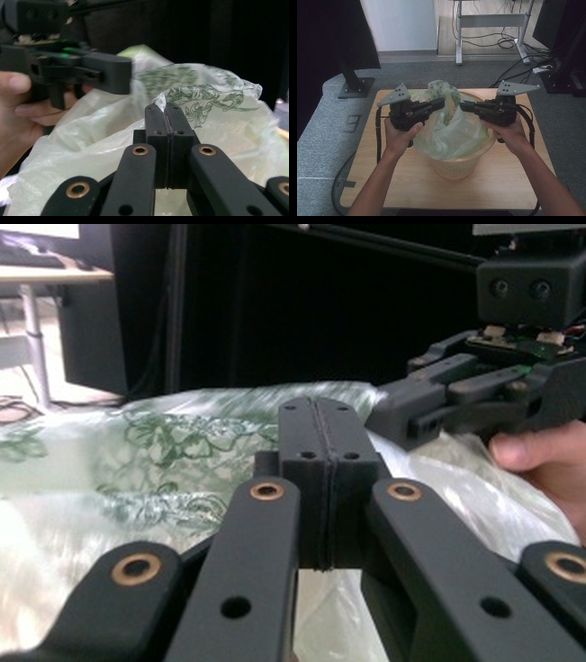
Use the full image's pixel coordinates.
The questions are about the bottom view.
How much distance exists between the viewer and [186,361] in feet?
5.457

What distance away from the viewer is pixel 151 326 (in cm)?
177.1

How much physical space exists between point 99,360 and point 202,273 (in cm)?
73.2

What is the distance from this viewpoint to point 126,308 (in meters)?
1.678

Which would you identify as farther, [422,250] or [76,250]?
[76,250]

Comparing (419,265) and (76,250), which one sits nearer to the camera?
(419,265)

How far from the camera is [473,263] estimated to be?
965mm

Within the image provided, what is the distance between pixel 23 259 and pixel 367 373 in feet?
4.282

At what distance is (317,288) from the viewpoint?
4.152 ft

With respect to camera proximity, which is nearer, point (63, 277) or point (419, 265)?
point (419, 265)

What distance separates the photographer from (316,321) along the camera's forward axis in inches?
51.79

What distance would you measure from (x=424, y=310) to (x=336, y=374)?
352mm

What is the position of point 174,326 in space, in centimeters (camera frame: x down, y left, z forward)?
(-46.4, 47.2, 158.0)

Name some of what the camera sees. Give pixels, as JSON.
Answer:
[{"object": "bag", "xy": [129, 471]}]

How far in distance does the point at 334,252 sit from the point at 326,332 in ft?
0.791

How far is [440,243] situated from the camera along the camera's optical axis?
1.005 metres

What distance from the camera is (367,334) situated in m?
1.221

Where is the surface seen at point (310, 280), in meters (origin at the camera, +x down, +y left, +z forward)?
(-0.525, -0.055, 1.271)
